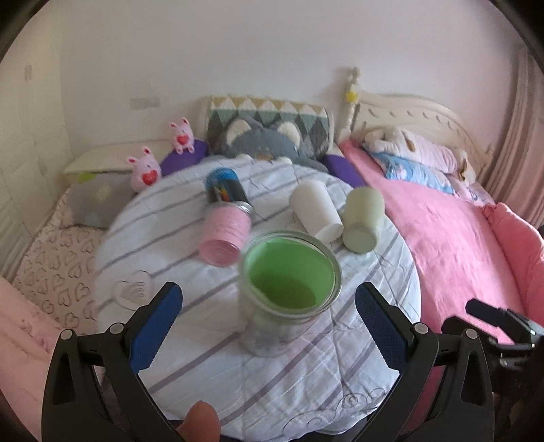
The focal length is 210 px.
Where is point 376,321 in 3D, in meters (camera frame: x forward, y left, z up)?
(0.082, -0.052, -0.046)

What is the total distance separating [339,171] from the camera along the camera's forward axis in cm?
88.7

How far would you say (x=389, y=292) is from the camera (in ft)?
0.86

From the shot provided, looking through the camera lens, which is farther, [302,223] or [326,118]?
[326,118]

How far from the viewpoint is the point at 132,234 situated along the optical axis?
0.972ft

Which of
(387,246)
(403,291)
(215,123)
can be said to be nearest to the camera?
(403,291)

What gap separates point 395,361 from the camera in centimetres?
5.9

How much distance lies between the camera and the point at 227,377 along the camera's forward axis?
0.554 feet

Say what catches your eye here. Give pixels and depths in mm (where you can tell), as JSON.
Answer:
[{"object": "pink cup", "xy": [226, 240], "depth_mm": 250}, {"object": "glass cup", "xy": [289, 289]}]

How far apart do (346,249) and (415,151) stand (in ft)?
3.73

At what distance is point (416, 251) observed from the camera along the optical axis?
1.871ft

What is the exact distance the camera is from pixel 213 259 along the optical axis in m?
0.27

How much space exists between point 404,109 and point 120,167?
5.985ft

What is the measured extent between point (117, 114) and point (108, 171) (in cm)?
51.9

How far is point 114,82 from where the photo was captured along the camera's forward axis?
91.0 centimetres

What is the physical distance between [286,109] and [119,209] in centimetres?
100.2

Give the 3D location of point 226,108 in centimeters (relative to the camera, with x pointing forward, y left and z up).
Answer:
(98.4, 22.0, 61.4)

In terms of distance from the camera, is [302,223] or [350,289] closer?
[350,289]
